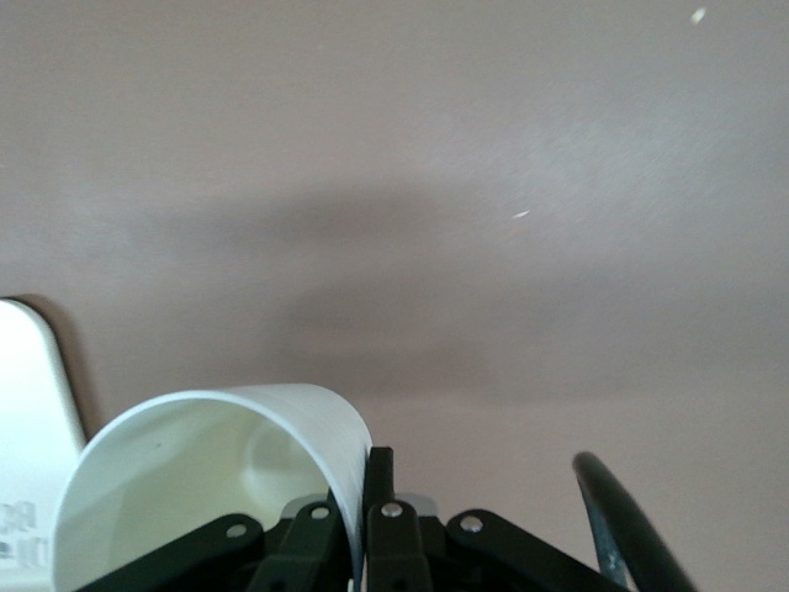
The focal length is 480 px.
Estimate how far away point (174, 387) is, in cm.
30.8
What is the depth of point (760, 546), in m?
0.281
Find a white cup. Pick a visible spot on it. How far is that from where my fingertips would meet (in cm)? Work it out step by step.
Where the fingertips would meet: pixel (366, 471), depth ≈ 16.4 cm
White cup: pixel (190, 456), depth ≈ 16.6 cm
Ahead = object depth - fingertip depth = 16.6 - 16.4 = 0.2 cm
Right of the fingertips ≈ -6.2 cm
Down from the fingertips ≈ -0.4 cm
Distance = √(ahead² + right² + down²) = √(0.2² + (-6.2)² + (-0.4)²) = 6.2 cm
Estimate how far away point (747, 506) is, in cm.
27.7
